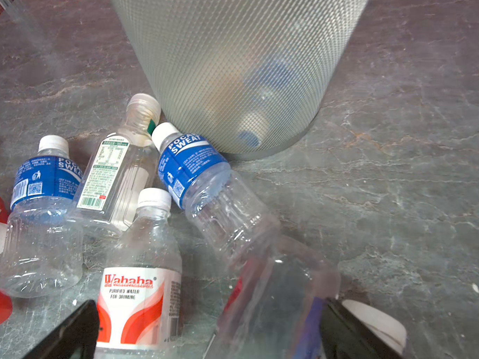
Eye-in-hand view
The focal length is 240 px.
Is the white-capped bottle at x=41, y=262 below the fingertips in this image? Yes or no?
No.
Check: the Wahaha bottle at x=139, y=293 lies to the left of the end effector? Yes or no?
yes
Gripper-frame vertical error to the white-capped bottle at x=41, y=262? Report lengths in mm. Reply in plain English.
You'd move 60 millimeters down.
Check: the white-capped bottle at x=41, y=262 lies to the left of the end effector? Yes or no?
yes
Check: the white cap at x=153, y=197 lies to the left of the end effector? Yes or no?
yes
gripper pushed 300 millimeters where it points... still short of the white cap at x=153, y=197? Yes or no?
no
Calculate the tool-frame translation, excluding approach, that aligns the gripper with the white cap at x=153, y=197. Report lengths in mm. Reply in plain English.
The sideways and vertical offset from the gripper's axis to the white cap at x=153, y=197 is 48 millimeters left and 28 millimeters down.
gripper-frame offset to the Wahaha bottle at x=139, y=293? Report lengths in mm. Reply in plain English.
The gripper should go 47 millimeters left, 59 millimeters down and 57 millimeters forward.
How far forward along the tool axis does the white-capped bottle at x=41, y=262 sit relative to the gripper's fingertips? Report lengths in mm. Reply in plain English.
About 86 millimeters along the axis.
